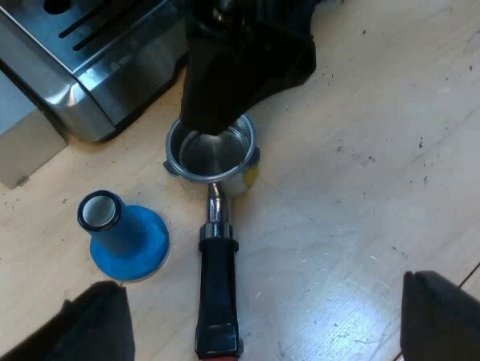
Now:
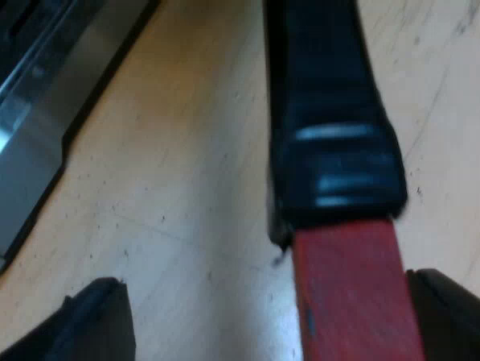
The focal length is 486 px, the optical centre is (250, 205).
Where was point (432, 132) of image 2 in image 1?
[453, 141]
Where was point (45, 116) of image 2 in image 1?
[171, 41]
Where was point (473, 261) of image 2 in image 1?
[442, 243]
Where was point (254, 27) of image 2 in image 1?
[344, 22]
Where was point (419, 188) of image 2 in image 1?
[424, 178]
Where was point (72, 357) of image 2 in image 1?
on the gripper
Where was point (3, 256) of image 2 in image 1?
[115, 125]
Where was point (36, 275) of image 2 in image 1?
[131, 148]
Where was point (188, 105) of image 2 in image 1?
hidden
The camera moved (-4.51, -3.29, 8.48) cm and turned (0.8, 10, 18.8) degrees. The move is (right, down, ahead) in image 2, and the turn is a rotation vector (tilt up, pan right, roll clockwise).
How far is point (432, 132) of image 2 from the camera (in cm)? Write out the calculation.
In image 1: (453, 141)
Lens distortion: small
Without the rotation = (453, 141) rotated by (-0.8, -10, -18.8) degrees = (332, 105)
Disparity in x = 332 - 432 = -100 px
Pixels from centre = 332 - 250 = 82 px
Depth = (focal length × move right - pixels from centre × move ahead) / disparity = (486 × (-4.51) - 82 × 8.48) / (-100) = (-2191.86 - 695.36) / (-100) = -2887.22 / (-100) = 28.9 cm
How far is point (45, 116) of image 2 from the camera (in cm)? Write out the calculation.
In image 1: (171, 41)
Lens distortion: small
Without the rotation = (171, 41) rotated by (-0.8, -10, -18.8) degrees = (31, 90)
Disparity in y = 90 - 116 = -26 px
Pixels from centre = 90 - 205 = -115 px
Depth = (focal length × move down - pixels from centre × move ahead) / disparity = (486 × (-3.29) - (-115) × 8.48) / (-26) = (-1598.94 - (-975.2)) / (-26) = -623.74 / (-26) = 24.0 cm
